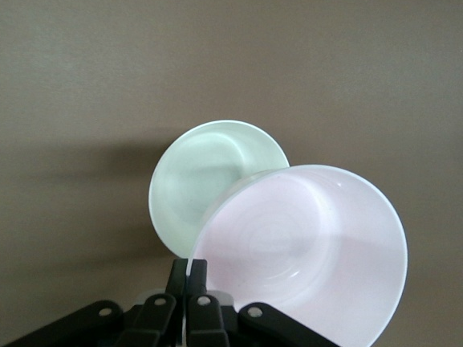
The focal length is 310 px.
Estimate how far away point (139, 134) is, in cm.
26.9
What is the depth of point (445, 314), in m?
0.415
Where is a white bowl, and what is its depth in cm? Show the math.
Pixel: (202, 181)
Edge pixels: (153, 225), (259, 128)
Size in the image = √((259 − 153)² + (225 − 128)²) = 144 px
Actual size ≈ 12.2 cm
Distance = focal length × actual size ÷ size in the image = 310 × 12.2 ÷ 144 = 26.3 cm
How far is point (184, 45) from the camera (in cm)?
26.7
